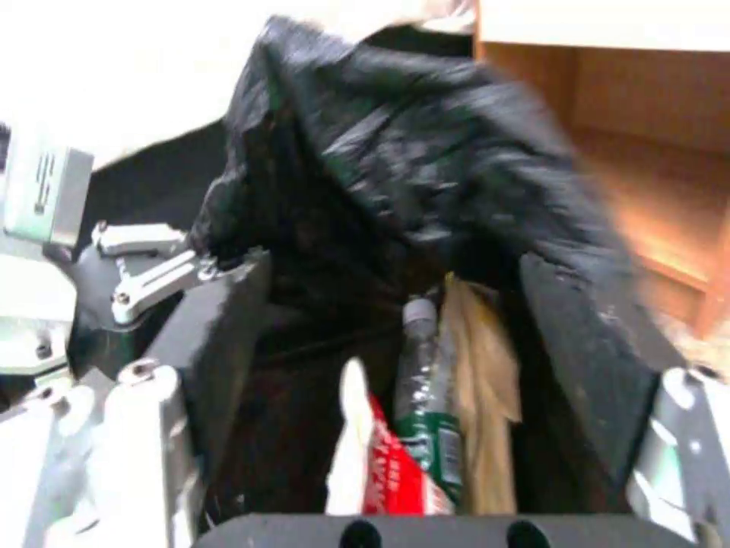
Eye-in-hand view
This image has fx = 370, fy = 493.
lens-to-surface at (712, 76) distance - 63.9 centimeters
the surface at (168, 162) distance to camera - 48.8 centimeters
the surface at (261, 207) distance to camera - 20.6 centimeters
the surface at (677, 183) range from camera - 62.2 centimeters
far object the surface at (582, 27) vs the surface at (316, 124) - the surface at (582, 27)
the surface at (372, 100) distance from lens - 15.0 centimeters
